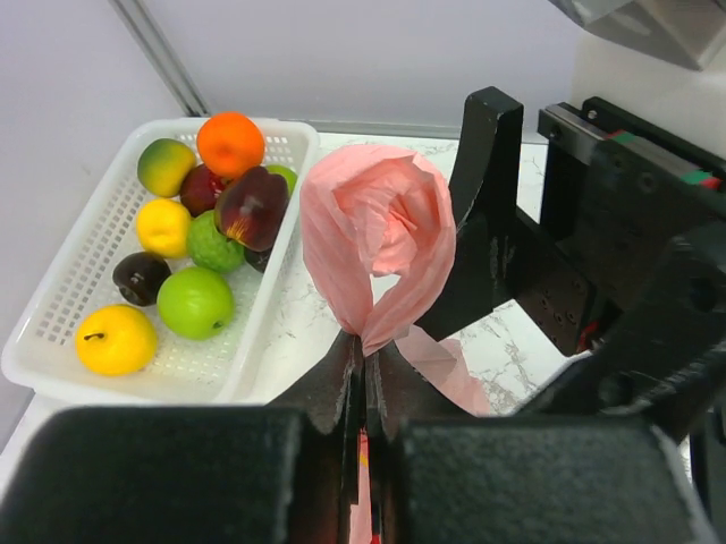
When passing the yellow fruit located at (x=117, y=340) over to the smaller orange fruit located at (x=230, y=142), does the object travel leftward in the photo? no
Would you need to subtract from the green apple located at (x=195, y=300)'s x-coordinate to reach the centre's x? no
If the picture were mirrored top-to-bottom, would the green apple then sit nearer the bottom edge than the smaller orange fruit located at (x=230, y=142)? no
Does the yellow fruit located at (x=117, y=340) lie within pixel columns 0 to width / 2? yes
